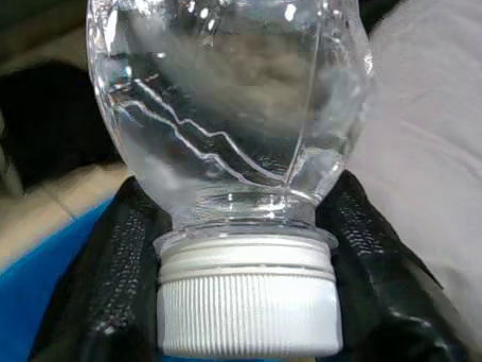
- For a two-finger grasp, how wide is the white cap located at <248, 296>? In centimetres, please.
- My estimate is 1.7 centimetres.
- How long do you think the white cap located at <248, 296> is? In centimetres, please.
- Best guess, 2.6 centimetres.
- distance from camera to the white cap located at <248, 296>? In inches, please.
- The camera is 2.4 inches from the white cap located at <248, 296>.
